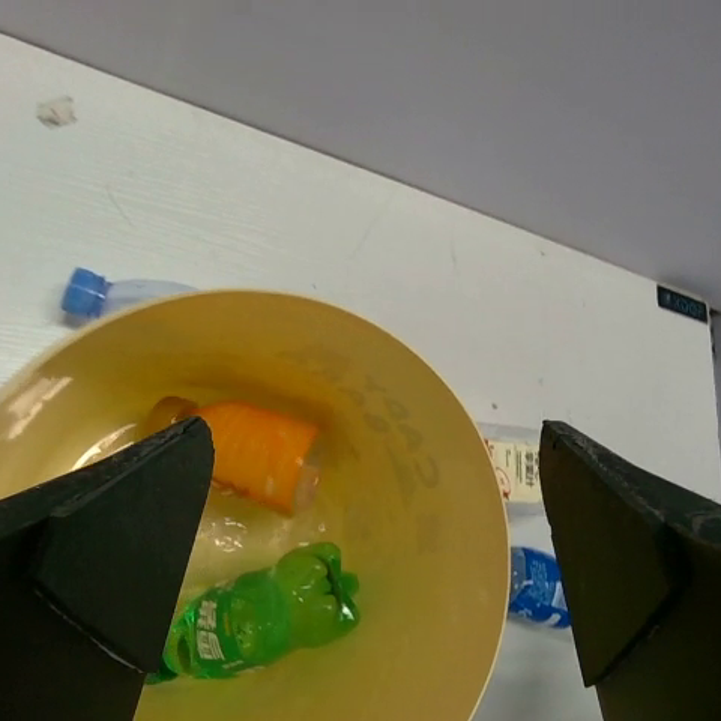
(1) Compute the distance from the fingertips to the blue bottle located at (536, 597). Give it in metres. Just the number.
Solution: 0.442
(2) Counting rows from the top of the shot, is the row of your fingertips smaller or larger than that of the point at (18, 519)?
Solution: smaller
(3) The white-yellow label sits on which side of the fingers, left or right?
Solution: right
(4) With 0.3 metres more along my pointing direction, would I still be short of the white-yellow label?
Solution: nope
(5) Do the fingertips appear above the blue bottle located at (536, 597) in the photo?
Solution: yep
